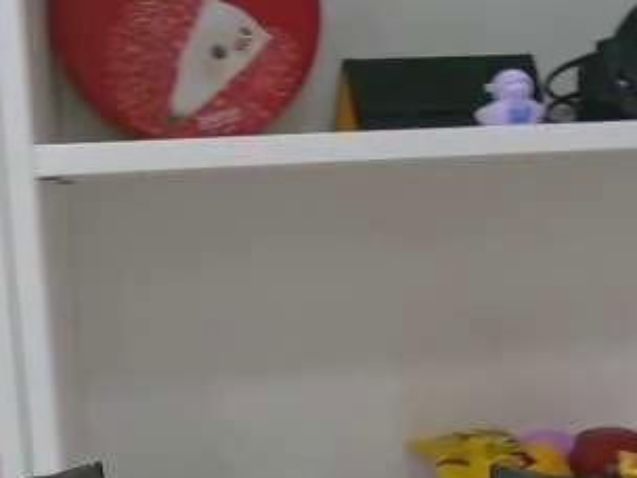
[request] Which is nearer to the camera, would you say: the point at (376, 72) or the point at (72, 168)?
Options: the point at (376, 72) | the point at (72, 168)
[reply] the point at (72, 168)
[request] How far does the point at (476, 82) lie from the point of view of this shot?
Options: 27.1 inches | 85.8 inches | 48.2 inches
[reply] 27.1 inches
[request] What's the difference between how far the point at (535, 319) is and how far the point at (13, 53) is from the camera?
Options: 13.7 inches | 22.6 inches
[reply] 13.7 inches
